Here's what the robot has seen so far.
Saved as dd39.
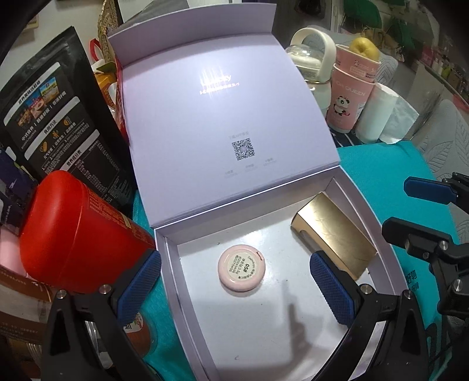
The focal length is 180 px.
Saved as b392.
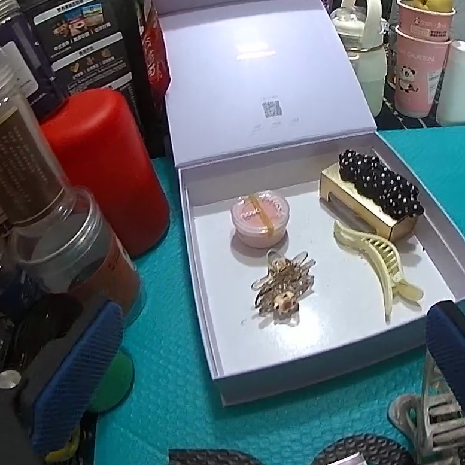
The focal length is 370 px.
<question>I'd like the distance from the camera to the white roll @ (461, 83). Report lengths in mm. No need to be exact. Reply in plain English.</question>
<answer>470 mm.</answer>
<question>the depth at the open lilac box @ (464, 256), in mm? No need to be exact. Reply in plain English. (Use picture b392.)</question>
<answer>278 mm or so.</answer>
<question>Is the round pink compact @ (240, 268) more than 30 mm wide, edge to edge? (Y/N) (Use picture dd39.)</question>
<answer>Y</answer>
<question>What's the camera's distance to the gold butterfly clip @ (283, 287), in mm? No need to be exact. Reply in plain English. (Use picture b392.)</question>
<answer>Roughly 301 mm.</answer>
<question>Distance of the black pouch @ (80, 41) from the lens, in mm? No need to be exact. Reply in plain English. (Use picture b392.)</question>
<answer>The black pouch @ (80, 41) sits about 323 mm away.</answer>
